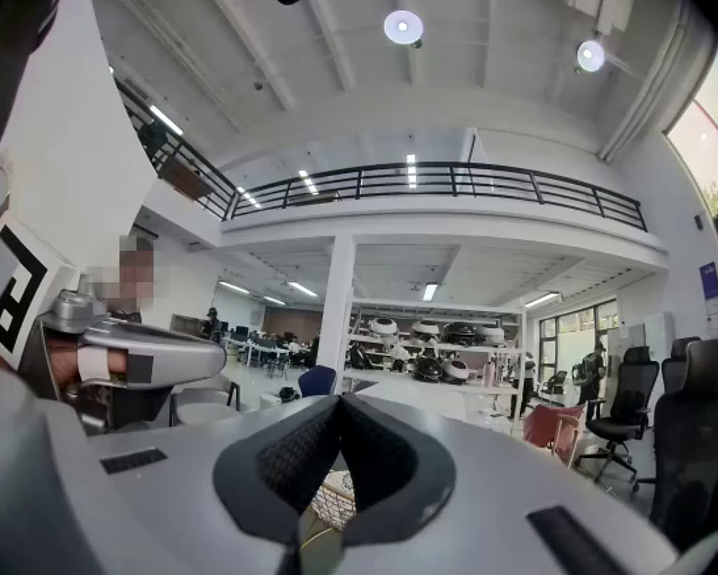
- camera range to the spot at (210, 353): 0.11 m.
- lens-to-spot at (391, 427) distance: 0.07 m.
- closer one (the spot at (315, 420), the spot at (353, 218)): The spot at (315, 420).
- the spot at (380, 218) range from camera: 2.25 m.
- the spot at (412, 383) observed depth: 1.70 m.
